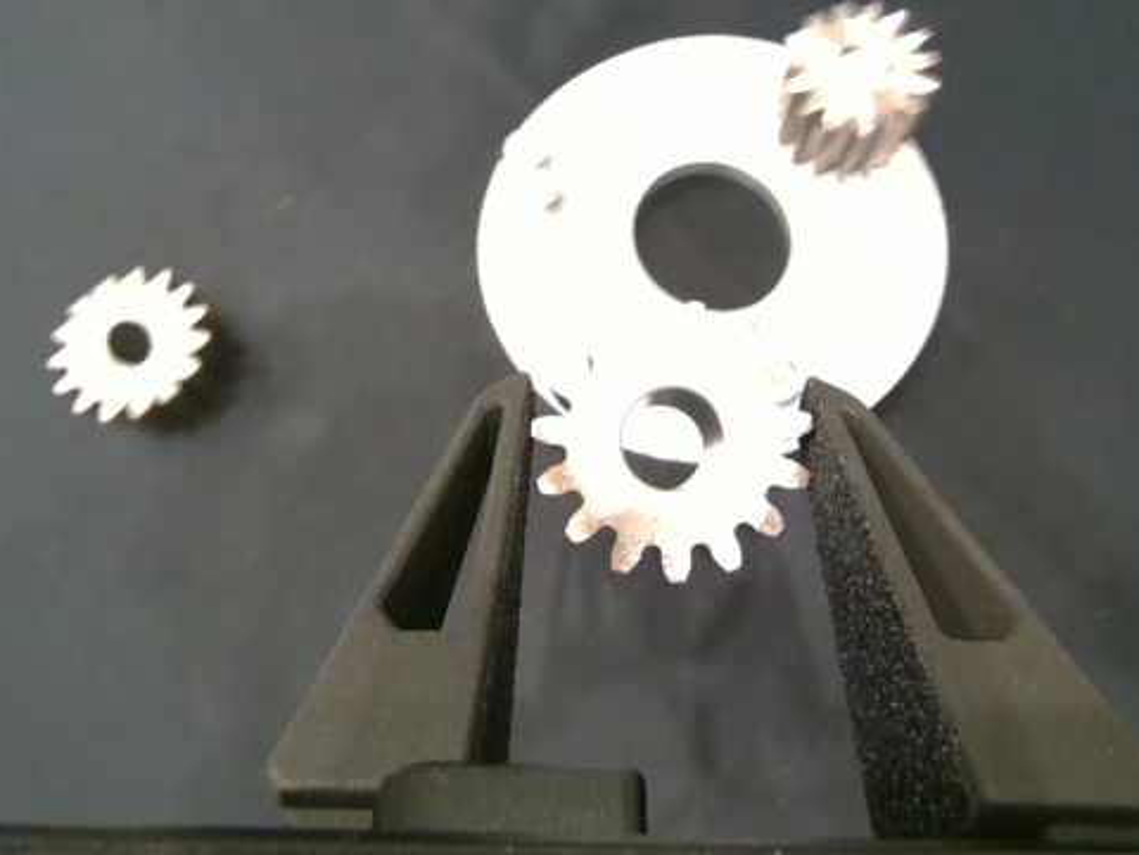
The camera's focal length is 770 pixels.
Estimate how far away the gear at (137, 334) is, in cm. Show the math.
True size ≈ 4.3 cm
Opposite edges: (76, 397), (190, 282)
Size in the image = √((190 − 76)² + (397 − 282)²) = 162 px
Depth = focal length × true size / size in the image = 770 × 4.3 / 162 = 20.4 cm
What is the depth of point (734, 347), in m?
0.11
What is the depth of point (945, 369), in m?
0.23
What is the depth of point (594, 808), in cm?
6.0
